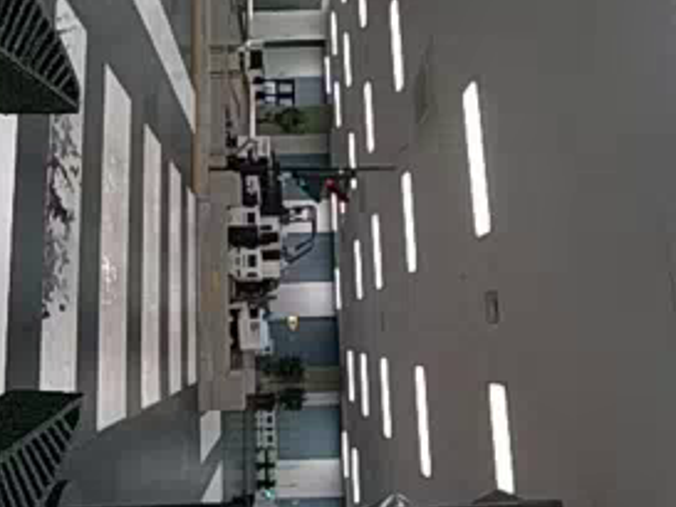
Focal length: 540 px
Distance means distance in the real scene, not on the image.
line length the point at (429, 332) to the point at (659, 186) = 3.90 metres
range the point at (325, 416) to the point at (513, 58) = 12.88 metres
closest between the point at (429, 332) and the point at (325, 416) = the point at (429, 332)
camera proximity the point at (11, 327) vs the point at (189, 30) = the point at (11, 327)
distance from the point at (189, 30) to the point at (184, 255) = 2.88 metres
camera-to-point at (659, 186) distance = 2.42 metres
